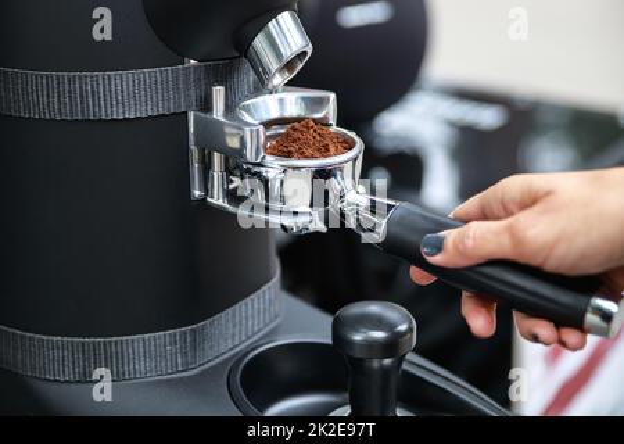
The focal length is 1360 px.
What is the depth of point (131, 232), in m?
0.917
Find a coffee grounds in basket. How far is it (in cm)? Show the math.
Pixel: (308, 142)
Endpoints: (268, 146), (350, 140)
Span in the image = sqrt((350 - 268)**2 + (146 - 140)**2) = 82 px
Real span ~ 5.3 cm
Distance from the camera = focal length * real span / span in the image = 1360 * 5.3 / 82 = 87.9 cm
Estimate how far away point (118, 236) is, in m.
0.915
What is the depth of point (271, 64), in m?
0.878
